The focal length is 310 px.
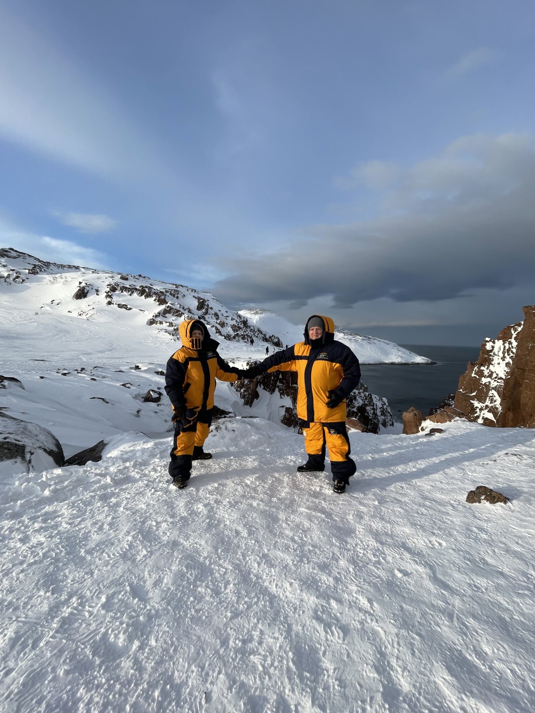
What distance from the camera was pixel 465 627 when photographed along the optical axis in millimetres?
1932

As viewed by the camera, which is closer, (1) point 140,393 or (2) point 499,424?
(1) point 140,393

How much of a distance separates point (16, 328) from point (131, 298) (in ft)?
82.4

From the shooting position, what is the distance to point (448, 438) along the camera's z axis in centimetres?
624

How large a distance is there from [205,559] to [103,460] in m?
2.74

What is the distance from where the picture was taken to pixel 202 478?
14.1ft

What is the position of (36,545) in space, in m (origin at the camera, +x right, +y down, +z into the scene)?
(-2.05, 1.69, 2.73)

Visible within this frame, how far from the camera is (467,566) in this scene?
2460 millimetres

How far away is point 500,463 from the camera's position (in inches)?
180

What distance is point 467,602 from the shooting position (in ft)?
6.98

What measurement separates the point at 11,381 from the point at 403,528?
11421 millimetres

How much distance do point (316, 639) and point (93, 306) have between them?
6015cm

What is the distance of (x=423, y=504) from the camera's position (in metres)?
3.51

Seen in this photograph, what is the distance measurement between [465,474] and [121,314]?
54247mm

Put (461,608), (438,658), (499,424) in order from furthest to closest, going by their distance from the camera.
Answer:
(499,424), (461,608), (438,658)

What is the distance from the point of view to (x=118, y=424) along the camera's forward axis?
9.91 meters

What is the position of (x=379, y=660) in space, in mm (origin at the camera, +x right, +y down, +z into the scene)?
(647, 1754, 1746)

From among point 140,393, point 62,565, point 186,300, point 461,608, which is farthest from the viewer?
point 186,300

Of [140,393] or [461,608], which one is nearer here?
[461,608]

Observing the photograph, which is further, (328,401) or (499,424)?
(499,424)

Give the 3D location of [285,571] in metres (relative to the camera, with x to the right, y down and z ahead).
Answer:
(0.14, 1.74, 2.45)

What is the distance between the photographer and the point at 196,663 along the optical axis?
175 cm

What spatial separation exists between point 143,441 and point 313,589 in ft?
13.3
